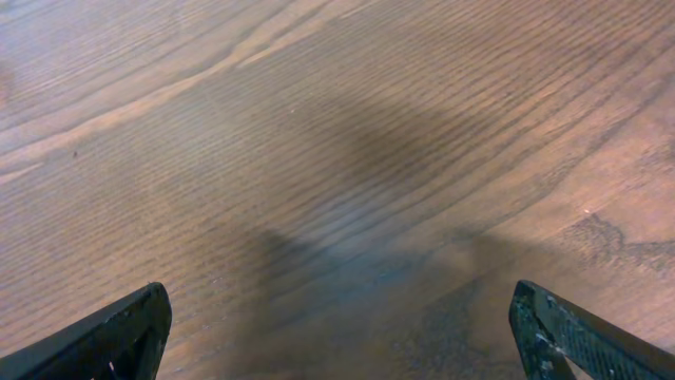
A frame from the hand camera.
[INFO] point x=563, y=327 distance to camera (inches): 2.9
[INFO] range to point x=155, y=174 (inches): 7.6
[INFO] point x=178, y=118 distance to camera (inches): 8.4
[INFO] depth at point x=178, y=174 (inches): 7.5
